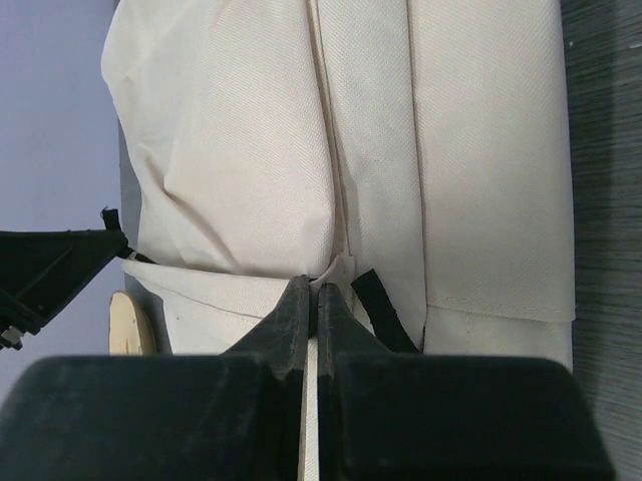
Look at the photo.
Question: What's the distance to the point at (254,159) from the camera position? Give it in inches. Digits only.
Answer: 6.6

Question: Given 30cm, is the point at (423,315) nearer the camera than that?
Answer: yes

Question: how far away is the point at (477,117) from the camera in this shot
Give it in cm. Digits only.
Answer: 12.7

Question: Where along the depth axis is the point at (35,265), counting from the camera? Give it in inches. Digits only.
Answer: 9.8

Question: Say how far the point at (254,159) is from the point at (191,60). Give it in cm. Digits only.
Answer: 7.1

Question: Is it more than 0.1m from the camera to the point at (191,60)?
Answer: yes

